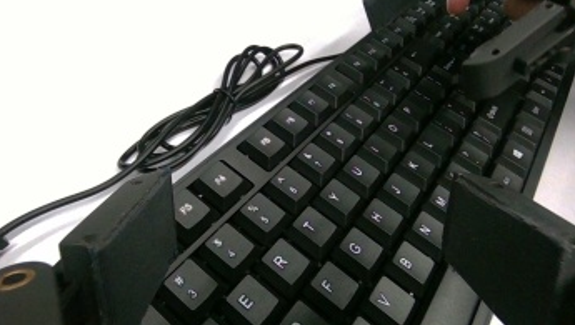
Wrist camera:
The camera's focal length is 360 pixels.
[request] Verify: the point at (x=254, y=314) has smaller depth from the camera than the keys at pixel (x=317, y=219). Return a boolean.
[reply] True
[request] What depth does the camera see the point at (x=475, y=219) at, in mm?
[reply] 81 millimeters
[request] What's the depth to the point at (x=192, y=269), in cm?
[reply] 12.2 centimeters
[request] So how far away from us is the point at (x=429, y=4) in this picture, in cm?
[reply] 28.0 centimeters
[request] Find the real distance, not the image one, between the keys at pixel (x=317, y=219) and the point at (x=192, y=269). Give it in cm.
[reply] 5.1 centimeters
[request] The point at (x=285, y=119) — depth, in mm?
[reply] 174 millimeters
